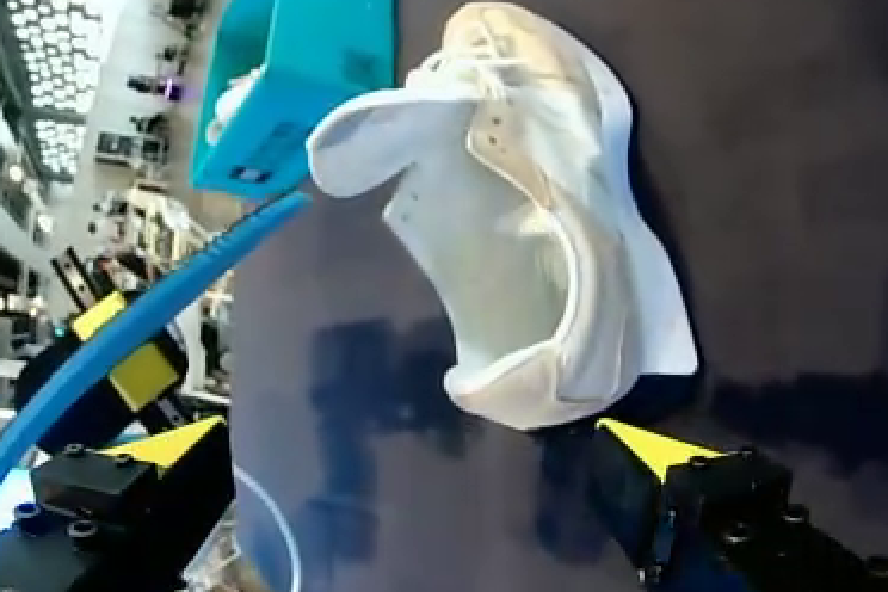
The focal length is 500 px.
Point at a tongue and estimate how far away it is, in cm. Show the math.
Position in the image: (366, 142)
Edge pixels: (311, 171), (465, 89)
Apparent size = √((465 - 311)² + (171 - 89)²) = 174 px
Physical size ≈ 8.0 cm
Depth = focal length × physical size / apparent size = 500 × 8.0 / 174 = 23.0 cm
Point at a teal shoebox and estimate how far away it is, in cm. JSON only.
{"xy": [309, 15], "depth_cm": 45.9}
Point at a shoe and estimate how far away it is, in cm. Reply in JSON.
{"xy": [504, 137], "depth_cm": 21.6}
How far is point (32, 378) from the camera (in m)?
0.22
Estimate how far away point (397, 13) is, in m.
0.53
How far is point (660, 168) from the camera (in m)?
0.26
